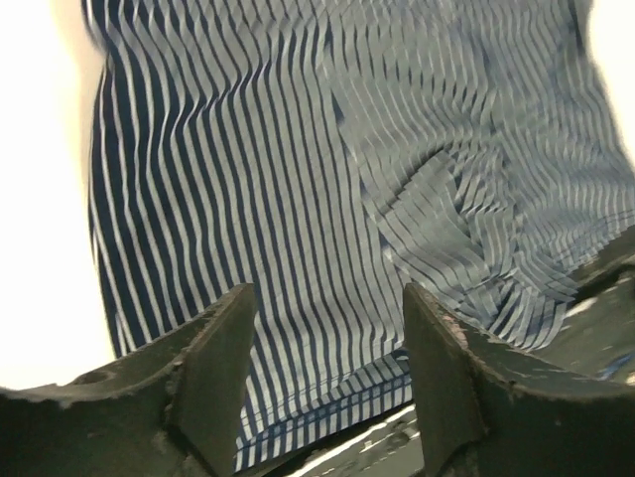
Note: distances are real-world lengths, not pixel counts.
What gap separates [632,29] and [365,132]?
0.275m

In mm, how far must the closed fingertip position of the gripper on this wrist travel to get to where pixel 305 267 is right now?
63

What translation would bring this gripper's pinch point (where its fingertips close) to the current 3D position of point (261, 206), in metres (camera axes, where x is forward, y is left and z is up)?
(0.051, 0.030, 0.034)

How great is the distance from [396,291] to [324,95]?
10.9 centimetres

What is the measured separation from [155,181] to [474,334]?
0.462 ft

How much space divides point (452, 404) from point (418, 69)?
0.194 metres

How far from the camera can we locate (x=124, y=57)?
170mm

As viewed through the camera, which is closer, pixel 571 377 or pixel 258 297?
pixel 571 377

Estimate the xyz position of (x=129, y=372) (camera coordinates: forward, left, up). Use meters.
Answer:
(0.079, 0.034, -0.024)

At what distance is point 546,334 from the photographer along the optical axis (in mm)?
291

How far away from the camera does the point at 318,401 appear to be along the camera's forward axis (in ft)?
0.719

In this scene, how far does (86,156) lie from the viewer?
0.174 metres

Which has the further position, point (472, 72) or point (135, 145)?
point (472, 72)

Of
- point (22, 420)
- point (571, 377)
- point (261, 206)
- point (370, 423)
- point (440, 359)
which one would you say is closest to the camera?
point (22, 420)

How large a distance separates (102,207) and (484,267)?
0.208 metres

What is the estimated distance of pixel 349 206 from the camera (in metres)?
0.219

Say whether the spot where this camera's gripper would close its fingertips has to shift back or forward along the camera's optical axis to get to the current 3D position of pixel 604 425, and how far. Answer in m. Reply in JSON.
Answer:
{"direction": "back", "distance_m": 0.105}

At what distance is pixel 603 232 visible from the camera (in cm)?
31.6

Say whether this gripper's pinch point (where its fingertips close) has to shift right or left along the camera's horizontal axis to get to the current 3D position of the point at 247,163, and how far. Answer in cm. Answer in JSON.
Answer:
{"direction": "left", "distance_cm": 3.6}

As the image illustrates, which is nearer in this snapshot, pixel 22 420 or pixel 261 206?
pixel 22 420

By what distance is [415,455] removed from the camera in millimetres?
247

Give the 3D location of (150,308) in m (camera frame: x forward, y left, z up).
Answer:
(0.183, 0.070, -0.030)

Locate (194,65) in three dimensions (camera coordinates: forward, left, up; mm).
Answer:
(182, 52, 73)

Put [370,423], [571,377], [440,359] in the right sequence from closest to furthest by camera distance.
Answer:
[571,377]
[440,359]
[370,423]

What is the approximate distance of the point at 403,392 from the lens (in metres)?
0.240

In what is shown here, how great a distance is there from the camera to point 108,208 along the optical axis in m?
0.175

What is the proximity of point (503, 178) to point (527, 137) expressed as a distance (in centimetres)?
3.7
